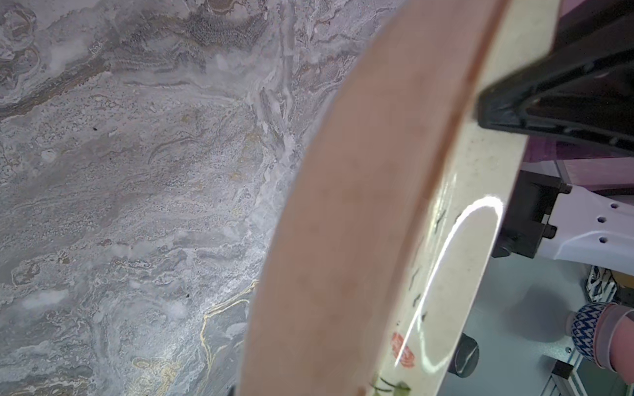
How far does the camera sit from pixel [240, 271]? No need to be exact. ~0.35 m
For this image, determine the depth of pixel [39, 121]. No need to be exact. ~0.25 m
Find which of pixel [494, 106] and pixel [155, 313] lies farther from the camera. Pixel [155, 313]
